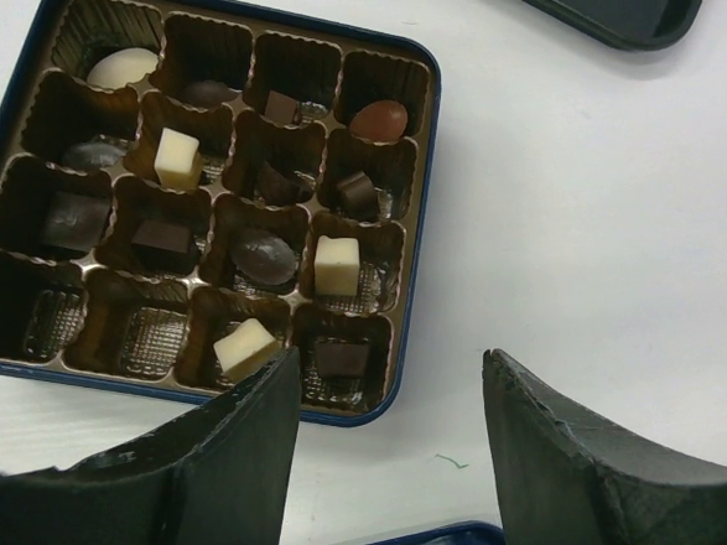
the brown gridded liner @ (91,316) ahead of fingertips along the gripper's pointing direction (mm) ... 55
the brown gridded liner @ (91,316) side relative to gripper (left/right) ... left
